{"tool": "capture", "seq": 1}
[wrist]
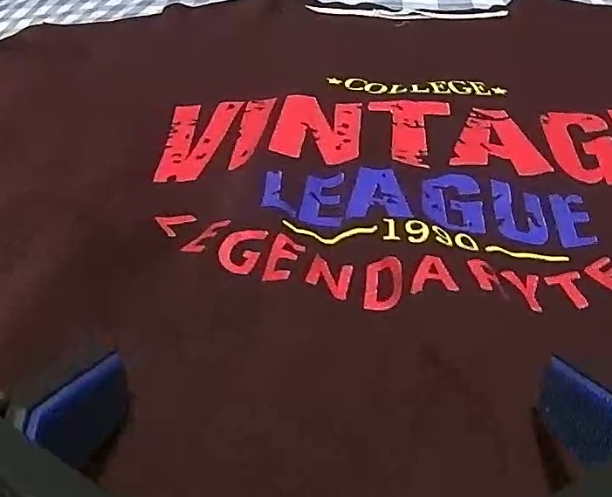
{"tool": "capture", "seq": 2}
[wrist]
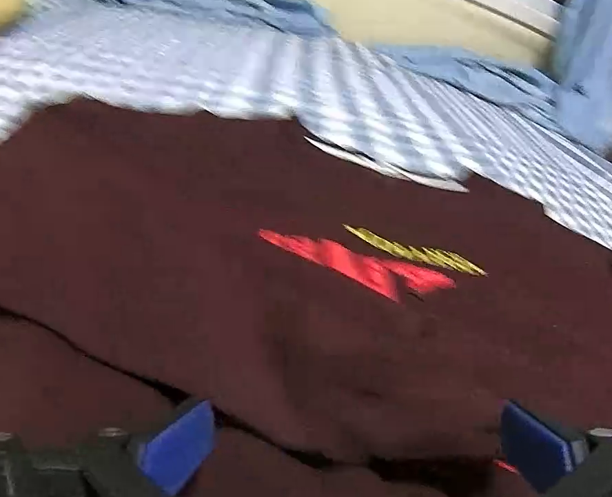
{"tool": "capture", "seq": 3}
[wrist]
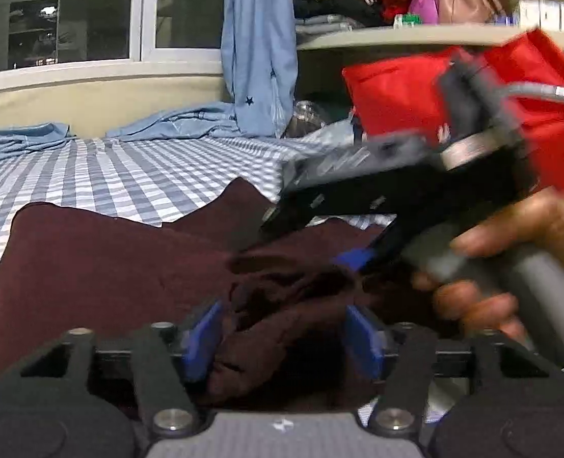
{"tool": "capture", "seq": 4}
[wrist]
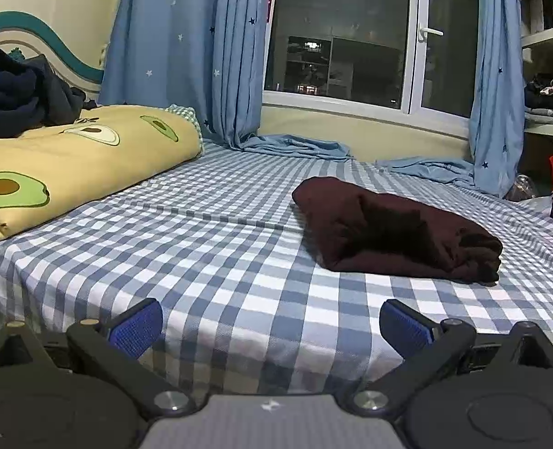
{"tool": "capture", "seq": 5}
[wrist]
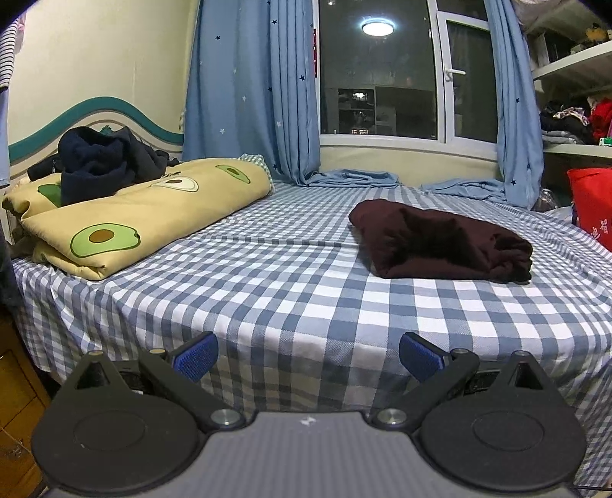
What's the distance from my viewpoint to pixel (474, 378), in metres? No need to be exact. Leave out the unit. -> 0.08
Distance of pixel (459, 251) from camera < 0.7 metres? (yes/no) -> Yes.
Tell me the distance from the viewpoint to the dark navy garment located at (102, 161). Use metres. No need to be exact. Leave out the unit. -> 0.57
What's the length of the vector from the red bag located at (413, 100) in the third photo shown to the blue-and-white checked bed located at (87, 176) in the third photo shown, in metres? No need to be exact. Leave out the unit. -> 0.70
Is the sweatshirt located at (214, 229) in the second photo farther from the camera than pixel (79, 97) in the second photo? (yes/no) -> No.
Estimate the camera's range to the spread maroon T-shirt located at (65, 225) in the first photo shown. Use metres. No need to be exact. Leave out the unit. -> 0.26
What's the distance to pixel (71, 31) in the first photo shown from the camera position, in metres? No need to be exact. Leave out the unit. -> 0.49
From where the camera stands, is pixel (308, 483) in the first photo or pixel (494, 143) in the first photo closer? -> pixel (308, 483) in the first photo
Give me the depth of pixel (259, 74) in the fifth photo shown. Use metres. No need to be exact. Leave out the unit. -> 1.40
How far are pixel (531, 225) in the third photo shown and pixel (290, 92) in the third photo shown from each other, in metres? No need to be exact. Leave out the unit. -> 1.23
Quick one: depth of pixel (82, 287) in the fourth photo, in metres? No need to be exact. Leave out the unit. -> 0.31
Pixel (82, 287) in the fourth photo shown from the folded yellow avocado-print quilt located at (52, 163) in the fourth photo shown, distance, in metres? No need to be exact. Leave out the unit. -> 0.32
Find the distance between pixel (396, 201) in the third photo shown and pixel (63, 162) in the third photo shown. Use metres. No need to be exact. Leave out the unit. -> 0.97
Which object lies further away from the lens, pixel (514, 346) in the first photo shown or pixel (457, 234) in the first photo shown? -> pixel (457, 234) in the first photo shown
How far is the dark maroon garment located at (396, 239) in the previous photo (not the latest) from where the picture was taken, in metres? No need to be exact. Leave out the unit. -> 0.43
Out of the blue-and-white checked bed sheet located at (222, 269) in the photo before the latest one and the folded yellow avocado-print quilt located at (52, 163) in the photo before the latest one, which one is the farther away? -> folded yellow avocado-print quilt
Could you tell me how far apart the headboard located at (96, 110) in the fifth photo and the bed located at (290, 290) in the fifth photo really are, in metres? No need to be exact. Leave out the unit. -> 1.42
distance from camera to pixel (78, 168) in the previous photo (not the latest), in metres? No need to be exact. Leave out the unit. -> 0.54
